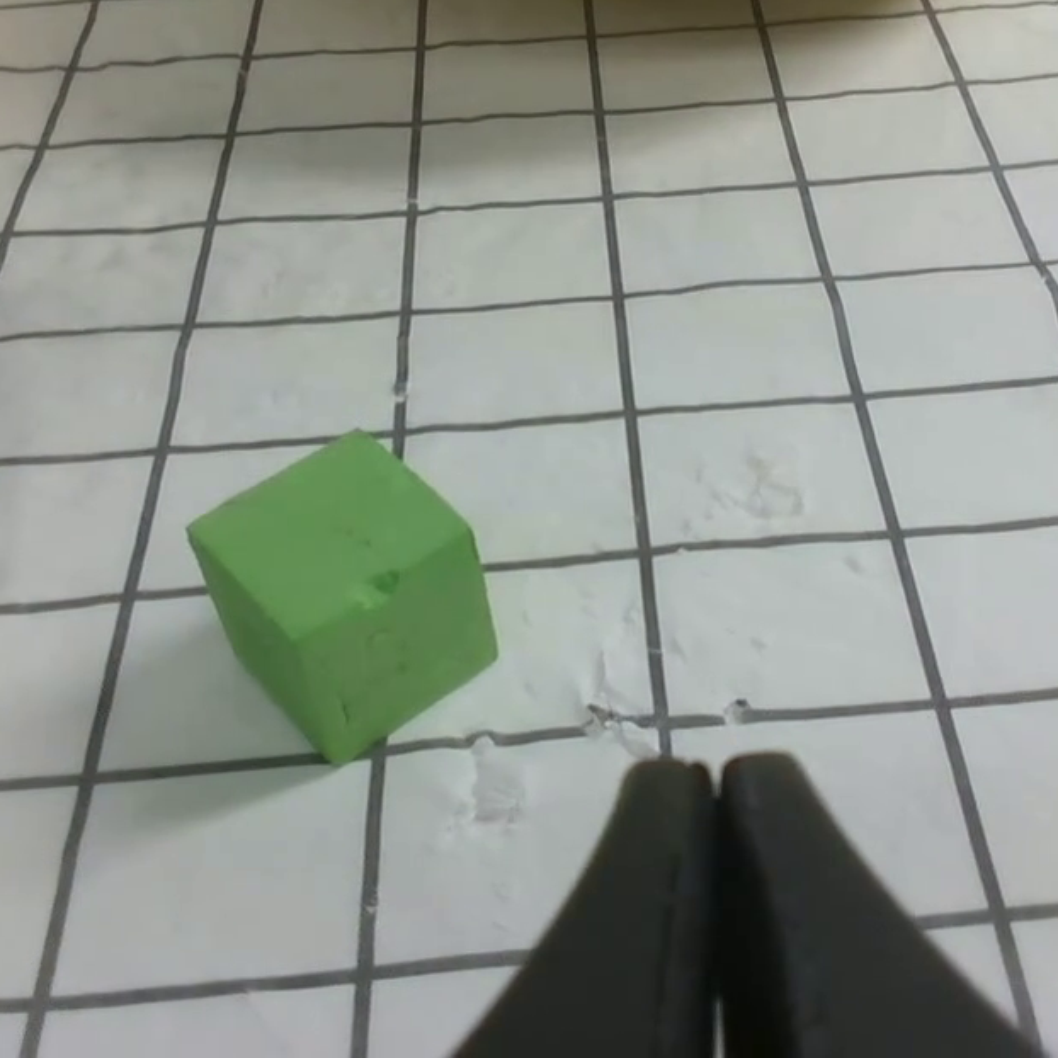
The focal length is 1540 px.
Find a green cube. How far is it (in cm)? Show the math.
Position in the image: (337, 553)
Edges: (275, 475), (428, 704)
Size in the image = √((428 − 275)² + (704 − 475)²) = 275 px
Physical size ≈ 4.7 cm
Depth = focal length × physical size / size in the image = 1540 × 4.7 / 275 = 26.3 cm
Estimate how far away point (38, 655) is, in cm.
28.5
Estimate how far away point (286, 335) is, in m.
0.352
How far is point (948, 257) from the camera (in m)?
0.363
